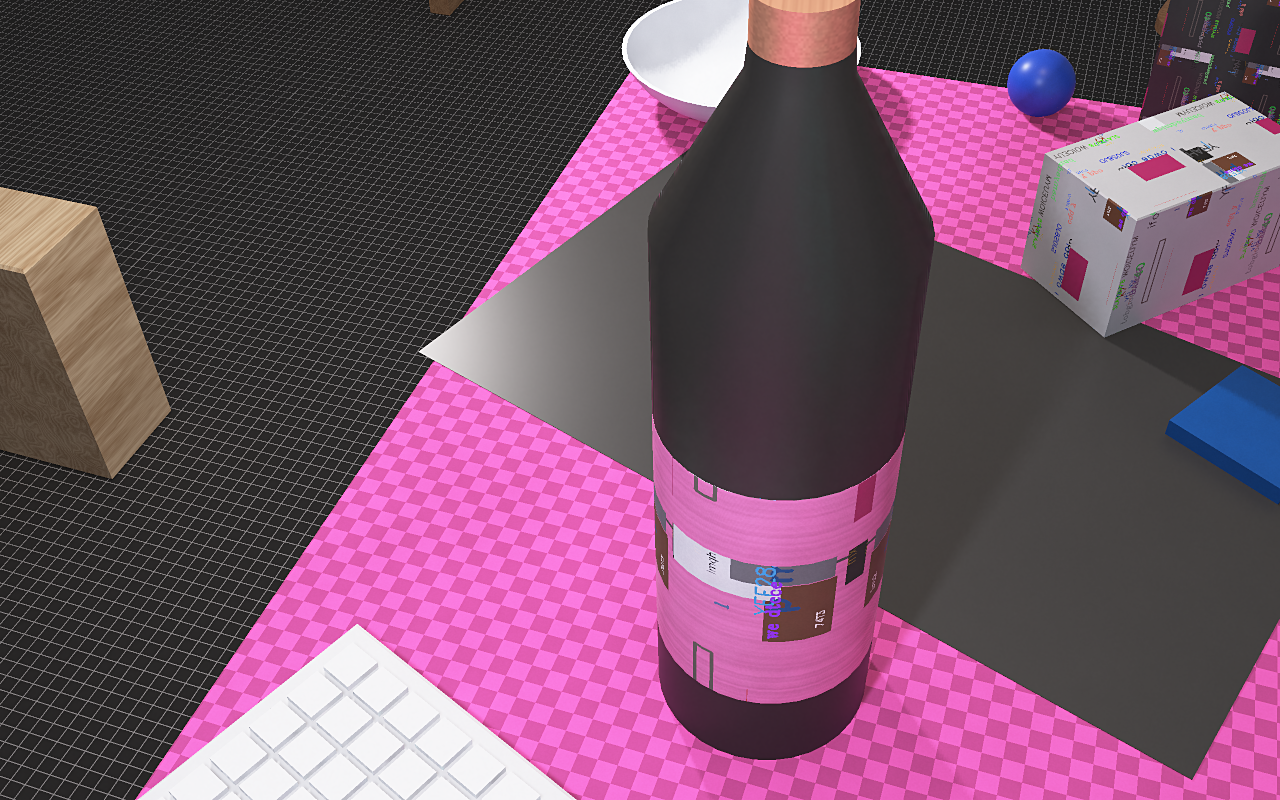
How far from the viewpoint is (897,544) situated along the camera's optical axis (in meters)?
0.622

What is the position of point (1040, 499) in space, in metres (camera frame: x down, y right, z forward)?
(0.047, 0.191, 0.640)

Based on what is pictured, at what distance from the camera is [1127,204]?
2.227 ft

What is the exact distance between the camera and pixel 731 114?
0.379m

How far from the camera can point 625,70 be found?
273.9 centimetres

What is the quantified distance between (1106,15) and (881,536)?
2.688m

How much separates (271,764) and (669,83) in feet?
1.813

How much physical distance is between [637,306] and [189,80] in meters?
2.283

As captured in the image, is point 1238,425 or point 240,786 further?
point 1238,425

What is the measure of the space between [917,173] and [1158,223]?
0.191 meters

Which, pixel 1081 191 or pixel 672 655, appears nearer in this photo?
pixel 672 655

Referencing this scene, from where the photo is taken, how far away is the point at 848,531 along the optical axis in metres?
0.455

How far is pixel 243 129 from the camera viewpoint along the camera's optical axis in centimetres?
261.0

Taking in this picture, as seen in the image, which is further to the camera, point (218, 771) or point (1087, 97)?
point (1087, 97)

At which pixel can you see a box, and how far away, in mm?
[1157, 213], 674 mm

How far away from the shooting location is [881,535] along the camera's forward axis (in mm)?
477

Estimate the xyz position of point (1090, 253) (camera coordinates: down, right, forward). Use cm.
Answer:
(-7.7, 23.8, 70.9)

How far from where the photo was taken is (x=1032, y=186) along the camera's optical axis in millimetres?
828
